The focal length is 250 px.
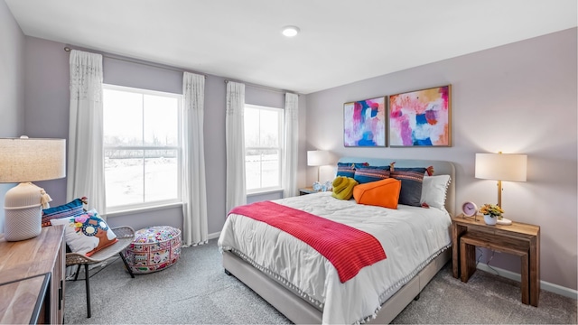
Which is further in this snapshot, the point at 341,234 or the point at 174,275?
the point at 174,275

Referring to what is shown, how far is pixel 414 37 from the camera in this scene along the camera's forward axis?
97.3 inches

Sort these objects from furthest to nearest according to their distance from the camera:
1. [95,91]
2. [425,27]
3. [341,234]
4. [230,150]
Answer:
[230,150], [95,91], [425,27], [341,234]

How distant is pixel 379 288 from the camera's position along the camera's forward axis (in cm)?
172

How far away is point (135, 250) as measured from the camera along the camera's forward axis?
103 inches

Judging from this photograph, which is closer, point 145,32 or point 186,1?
point 186,1

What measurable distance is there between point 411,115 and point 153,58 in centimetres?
334

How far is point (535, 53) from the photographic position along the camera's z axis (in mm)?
2465

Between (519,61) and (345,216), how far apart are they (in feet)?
7.73

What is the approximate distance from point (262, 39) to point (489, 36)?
7.29 ft

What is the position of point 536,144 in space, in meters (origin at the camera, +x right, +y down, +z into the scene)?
(2.43, -0.17, 2.47)

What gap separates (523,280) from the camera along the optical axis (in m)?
2.19

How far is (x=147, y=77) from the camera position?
3150 mm

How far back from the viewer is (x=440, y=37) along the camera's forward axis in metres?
2.48

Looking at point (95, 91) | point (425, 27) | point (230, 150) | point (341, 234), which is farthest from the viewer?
point (230, 150)

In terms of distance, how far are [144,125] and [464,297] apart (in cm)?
397

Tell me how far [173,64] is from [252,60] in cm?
104

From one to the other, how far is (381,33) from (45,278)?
2.89 metres

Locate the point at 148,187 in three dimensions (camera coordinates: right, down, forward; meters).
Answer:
(-1.85, 0.33, 3.32)

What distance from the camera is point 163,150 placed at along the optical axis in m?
3.40

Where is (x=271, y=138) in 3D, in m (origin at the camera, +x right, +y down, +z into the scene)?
(-0.32, -0.43, 4.56)

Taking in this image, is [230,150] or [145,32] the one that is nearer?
[145,32]

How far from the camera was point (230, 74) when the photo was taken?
365cm
